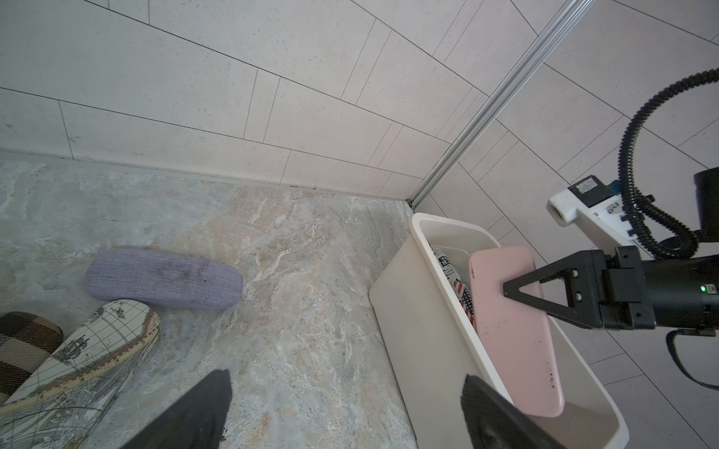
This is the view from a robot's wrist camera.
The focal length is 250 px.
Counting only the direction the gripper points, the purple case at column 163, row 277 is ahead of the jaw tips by 18.1 cm.
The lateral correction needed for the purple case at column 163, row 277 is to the left.
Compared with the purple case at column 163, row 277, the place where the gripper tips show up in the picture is lower.
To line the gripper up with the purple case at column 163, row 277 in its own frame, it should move 21.9 cm to the left and 8.7 cm down.
